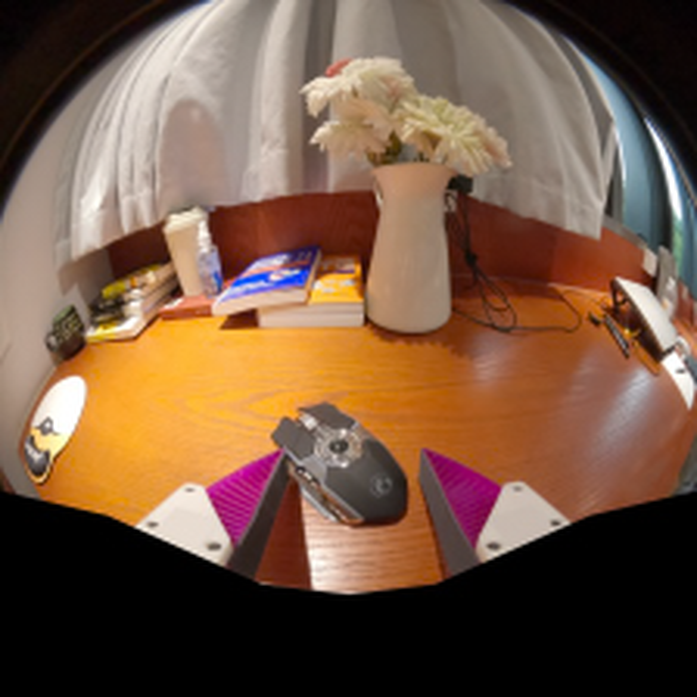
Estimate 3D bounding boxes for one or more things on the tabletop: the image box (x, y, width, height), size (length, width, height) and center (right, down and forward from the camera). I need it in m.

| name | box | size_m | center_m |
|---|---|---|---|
| black computer mouse | [271, 401, 137, 125] | [0.106, 0.060, 0.037] | [-0.006, 0.089, 0.183] |

